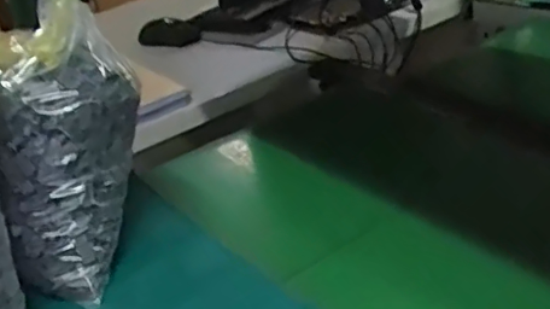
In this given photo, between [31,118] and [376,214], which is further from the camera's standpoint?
[376,214]

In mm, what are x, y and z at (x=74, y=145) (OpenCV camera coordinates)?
(-151, -7, 510)

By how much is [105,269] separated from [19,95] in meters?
0.148

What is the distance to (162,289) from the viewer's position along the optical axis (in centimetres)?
52.3

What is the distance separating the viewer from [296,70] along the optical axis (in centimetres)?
88.1

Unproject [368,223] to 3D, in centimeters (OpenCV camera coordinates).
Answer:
(7.4, 5.5, 54.2)

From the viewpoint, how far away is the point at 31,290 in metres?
0.528

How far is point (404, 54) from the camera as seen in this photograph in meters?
1.073

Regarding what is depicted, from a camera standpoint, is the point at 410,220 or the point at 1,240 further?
the point at 410,220

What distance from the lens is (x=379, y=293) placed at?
46.7 centimetres

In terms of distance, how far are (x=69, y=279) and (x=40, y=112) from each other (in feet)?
0.425

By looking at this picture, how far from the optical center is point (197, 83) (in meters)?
0.983

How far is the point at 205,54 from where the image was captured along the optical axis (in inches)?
38.06

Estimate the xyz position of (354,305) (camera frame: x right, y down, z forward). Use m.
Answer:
(0.053, 0.102, 0.461)

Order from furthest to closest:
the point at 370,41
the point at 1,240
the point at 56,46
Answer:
the point at 370,41
the point at 56,46
the point at 1,240

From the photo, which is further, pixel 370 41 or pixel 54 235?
pixel 370 41

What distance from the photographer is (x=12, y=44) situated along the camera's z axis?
502 millimetres

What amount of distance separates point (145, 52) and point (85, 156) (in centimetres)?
57.0

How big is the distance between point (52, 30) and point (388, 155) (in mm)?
490

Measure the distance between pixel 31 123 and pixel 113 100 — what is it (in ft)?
0.219

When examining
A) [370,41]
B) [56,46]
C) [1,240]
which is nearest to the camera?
[1,240]

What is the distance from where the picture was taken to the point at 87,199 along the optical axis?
1.733 ft

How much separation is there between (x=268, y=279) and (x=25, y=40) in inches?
9.89
